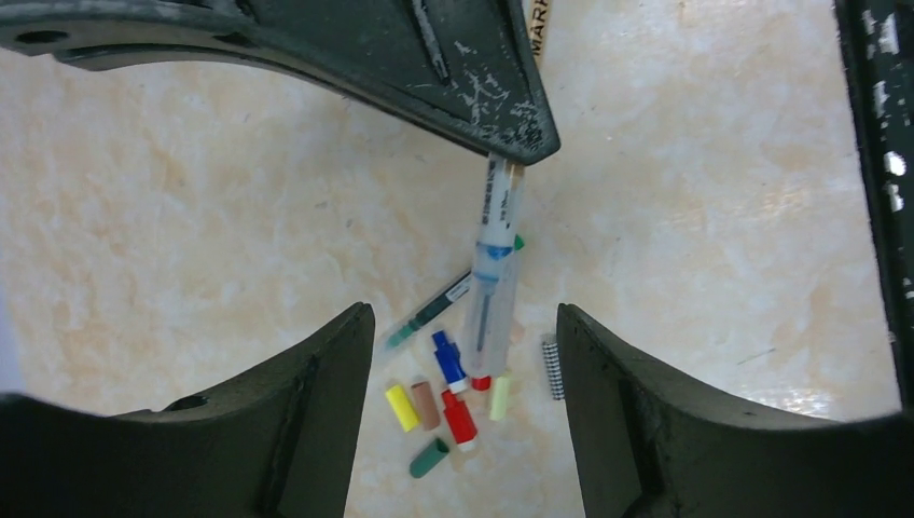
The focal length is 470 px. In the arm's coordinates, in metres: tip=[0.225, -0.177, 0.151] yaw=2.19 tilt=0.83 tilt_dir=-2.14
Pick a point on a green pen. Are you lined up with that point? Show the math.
Green pen: pixel (431, 313)
Spot straight below the gripper: (464, 319)
Offset right in the picture: about -0.076 m
Offset up in the picture: about -0.033 m
Picture right, in the arm's axes = (cos(yaw), sin(yaw)) = (cos(2.19), sin(2.19)) = (-0.580, 0.814)
Picture up, in the arm's axes = (-sin(yaw), cos(yaw)) = (-0.814, -0.580)
Move = offset right * picture right + offset up * picture up = -0.076 * (-0.580, 0.814) + (-0.033) * (-0.814, -0.580) = (0.071, -0.043) m
Goal = tip + move = (0.225, -0.177) + (0.071, -0.043) = (0.296, -0.220) m
Distance to move = sqrt(0.071^2 + (-0.043)^2) = 0.083 m
Lined up (within 0.02 m)? 0.083 >= 0.02, so no
